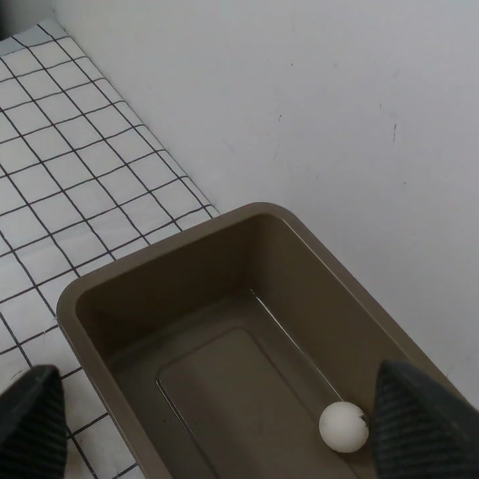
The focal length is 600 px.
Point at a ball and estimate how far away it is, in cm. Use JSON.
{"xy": [343, 426], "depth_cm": 48.8}
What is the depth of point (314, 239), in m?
0.532
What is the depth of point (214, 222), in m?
0.532
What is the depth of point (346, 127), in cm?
45.7
